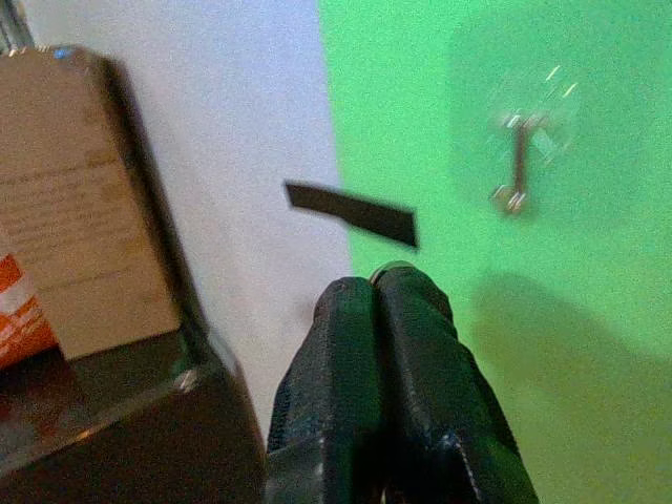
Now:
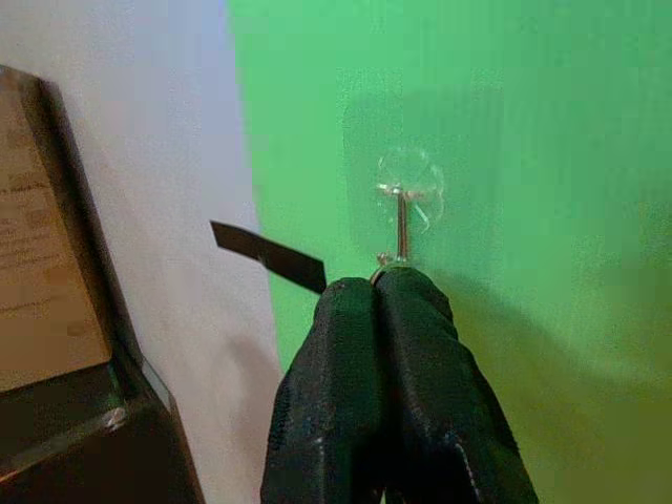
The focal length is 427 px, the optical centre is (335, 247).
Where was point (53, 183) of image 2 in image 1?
[123, 158]
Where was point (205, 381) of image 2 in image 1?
[273, 347]
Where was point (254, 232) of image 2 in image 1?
[333, 188]
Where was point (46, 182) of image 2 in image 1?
[118, 157]
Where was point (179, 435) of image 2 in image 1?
[245, 400]
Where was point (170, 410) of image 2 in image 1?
[236, 373]
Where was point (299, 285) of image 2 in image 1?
[385, 239]
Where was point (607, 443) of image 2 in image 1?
out of view
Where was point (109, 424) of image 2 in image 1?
[182, 386]
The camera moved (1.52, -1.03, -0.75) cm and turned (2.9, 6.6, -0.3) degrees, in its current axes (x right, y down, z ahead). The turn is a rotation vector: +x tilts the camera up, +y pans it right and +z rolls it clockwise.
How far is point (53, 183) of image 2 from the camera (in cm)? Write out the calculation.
In image 1: (123, 158)
Lens distortion: small
Corrected for the turn = (123, 158) rotated by (-2.9, -6.6, 0.3) degrees = (61, 174)
Disparity in y = 174 − 183 = -9 px, too small to triangulate
Estimated depth ≈ 51.8 cm
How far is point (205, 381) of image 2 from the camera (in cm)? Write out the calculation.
In image 1: (273, 347)
Lens distortion: small
Corrected for the turn = (273, 347) rotated by (-2.9, -6.6, 0.3) degrees = (220, 372)
Disparity in x = 220 − 205 = 15 px
Pixels from centre = 220 − 335 = -115 px
Depth = (focal length × move right − pixels from centre × move ahead) ÷ disparity = (427 × 1.52 − (-115) × (-0.75)) ÷ 15 = (649.04 − 86.25) ÷ 15 = 562.79 ÷ 15 = 37.5 cm
